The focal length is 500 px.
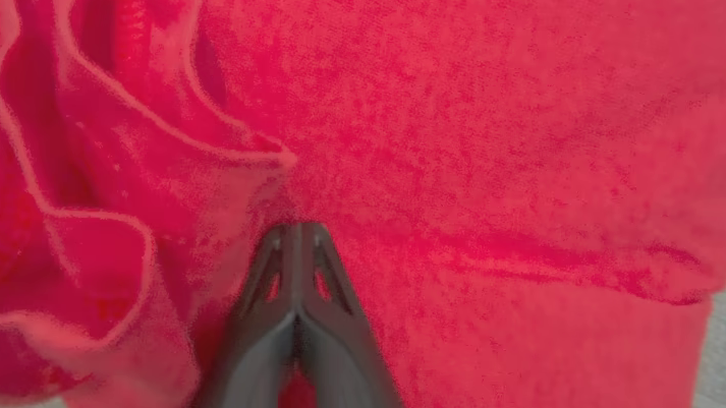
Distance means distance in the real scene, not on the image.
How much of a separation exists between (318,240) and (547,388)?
6.6 cm

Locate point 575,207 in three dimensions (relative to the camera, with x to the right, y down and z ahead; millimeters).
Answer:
(50, 1, 130)

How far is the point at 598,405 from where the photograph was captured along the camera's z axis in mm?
124

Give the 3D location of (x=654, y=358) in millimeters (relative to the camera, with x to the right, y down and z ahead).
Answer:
(67, 36, 128)

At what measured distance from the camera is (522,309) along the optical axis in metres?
0.126

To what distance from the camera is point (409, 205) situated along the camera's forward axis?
0.413 ft

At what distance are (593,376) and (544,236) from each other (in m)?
0.034

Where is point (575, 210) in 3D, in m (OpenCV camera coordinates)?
(0.050, 0.001, 0.130)

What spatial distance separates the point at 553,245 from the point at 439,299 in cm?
3.1

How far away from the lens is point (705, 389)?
12.9cm

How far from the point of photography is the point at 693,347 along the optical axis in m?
0.131

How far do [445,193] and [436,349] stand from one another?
3.7cm

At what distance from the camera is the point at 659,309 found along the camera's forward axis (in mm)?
131

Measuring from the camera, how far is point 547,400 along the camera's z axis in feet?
0.402

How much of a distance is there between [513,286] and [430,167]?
3.5 centimetres

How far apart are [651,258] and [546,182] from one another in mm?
31

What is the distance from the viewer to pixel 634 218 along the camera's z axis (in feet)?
0.421

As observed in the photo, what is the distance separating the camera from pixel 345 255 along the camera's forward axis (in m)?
0.122
